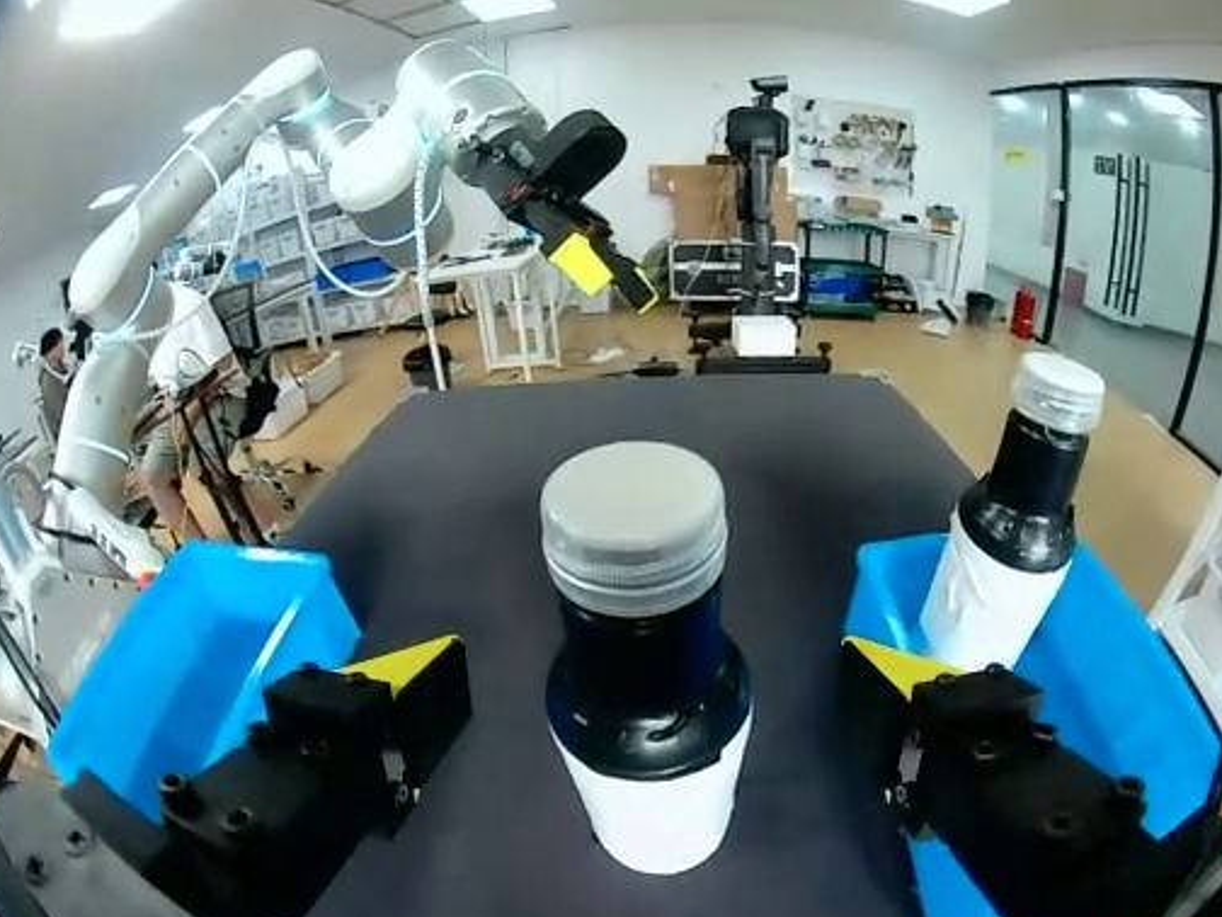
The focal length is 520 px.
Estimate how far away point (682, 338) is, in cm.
318.5
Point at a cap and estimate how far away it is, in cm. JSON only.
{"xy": [636, 530], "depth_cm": 9.6}
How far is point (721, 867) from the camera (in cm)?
18.6
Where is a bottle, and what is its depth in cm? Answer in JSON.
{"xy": [1007, 554], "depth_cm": 17.9}
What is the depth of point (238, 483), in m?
1.053
